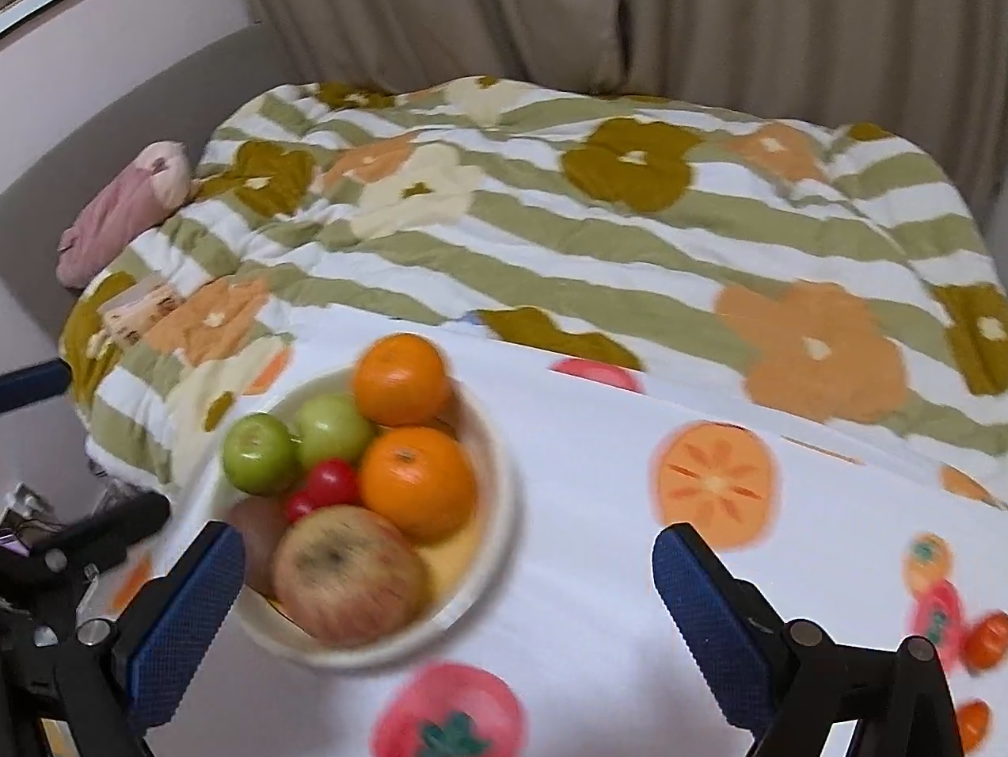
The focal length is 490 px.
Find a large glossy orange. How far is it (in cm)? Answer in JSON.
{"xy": [414, 475], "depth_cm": 24.5}
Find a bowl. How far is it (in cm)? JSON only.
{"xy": [481, 560], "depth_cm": 22.8}
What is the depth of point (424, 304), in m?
0.688
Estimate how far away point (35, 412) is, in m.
0.975
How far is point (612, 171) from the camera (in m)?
0.743
